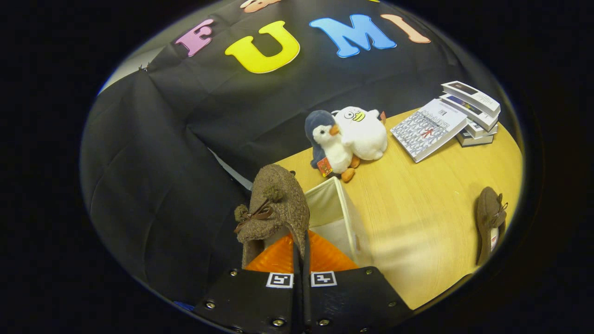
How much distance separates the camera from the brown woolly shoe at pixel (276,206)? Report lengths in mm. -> 139
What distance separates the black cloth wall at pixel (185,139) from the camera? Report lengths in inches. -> 25.4
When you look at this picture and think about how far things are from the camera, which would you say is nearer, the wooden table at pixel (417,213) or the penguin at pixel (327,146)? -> wooden table
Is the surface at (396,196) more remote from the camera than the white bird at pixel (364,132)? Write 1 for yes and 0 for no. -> 0
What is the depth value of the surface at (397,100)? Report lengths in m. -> 0.554
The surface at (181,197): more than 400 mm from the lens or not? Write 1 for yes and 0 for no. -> 1
